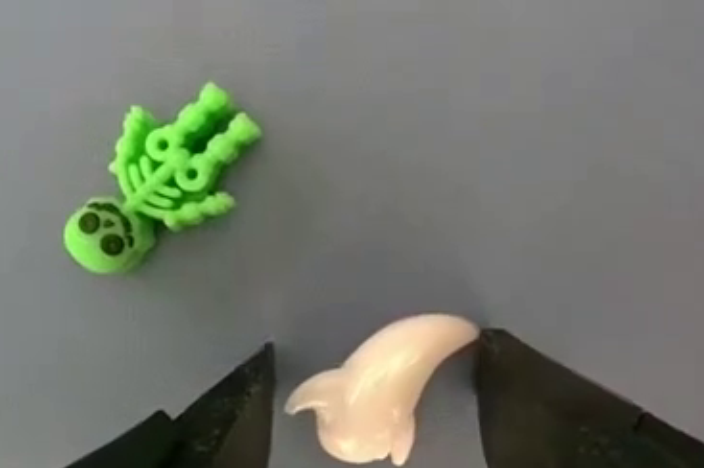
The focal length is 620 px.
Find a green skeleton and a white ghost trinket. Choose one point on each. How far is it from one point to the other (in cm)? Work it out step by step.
Green skeleton: pixel (158, 190), depth ≈ 9.3 cm
White ghost trinket: pixel (376, 407), depth ≈ 10.0 cm
Offset in the image plane ≈ 4.8 cm
Depth offset = 10.0 − 9.3 = 0.7 cm
Straight-line distance = √(offset in the image plane² + depth offset²) = √(4.8² + 0.7²) = 4.9 cm
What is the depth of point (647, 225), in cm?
10.5
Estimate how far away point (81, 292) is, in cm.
10.5
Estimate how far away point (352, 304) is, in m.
0.106
